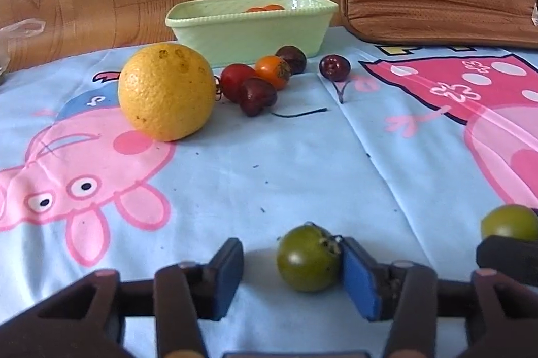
Operator: For the slowest grab of the cartoon-print cloth at (5, 199), should the gripper parked at the right or left edge of the picture be used? Return JSON.
Robot: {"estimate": "right"}
Operator: If every pixel's y were replaced by height minus y, which side would the cartoon-print cloth at (5, 199) land on, right or left? Return JSON.
Robot: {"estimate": "left"}
